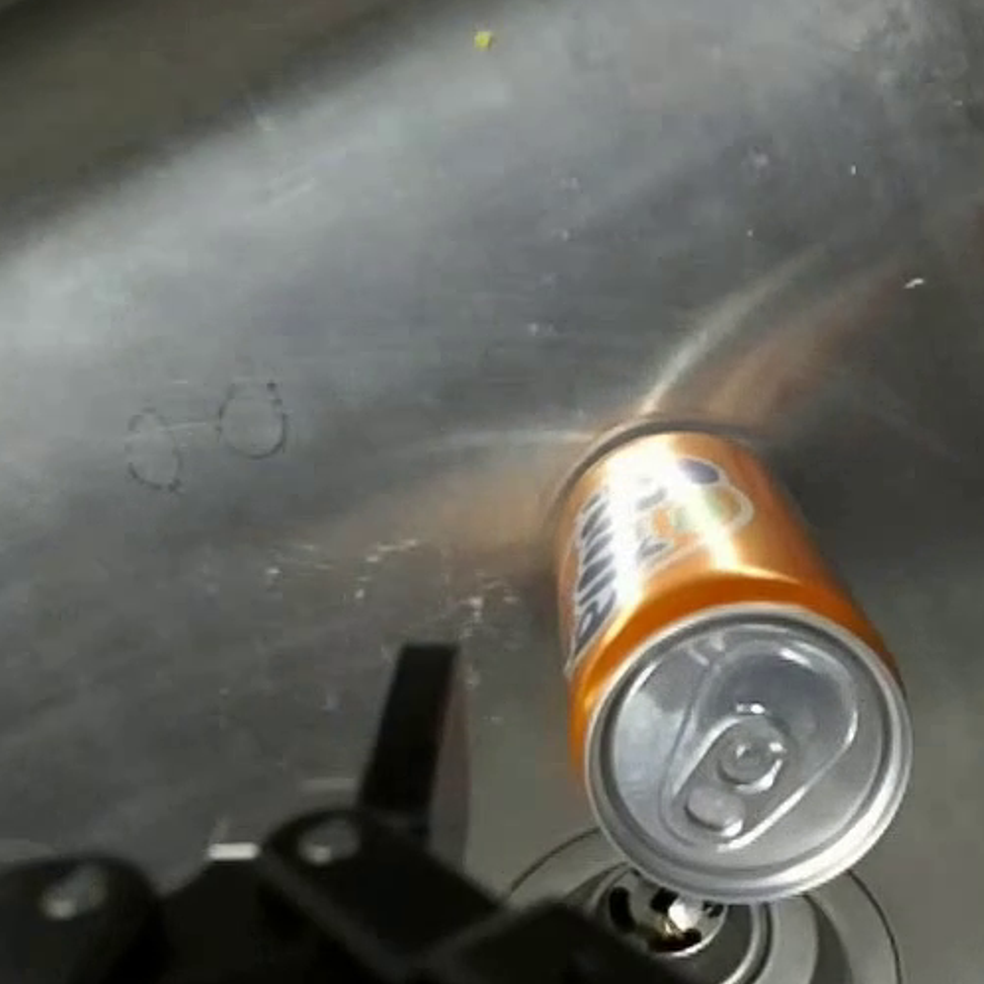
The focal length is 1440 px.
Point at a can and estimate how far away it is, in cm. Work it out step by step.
Position in the image: (738, 706)
Edges: (568, 680), (883, 648)
Apparent size = √((883 - 568)² + (680 - 648)²) = 317 px
Real size ≈ 5.2 cm
Distance from the camera = focal length · real size / apparent size = 1440 · 5.2 / 317 = 23.6 cm
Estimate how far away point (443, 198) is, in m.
0.308
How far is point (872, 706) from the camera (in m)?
0.240
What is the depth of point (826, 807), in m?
0.243
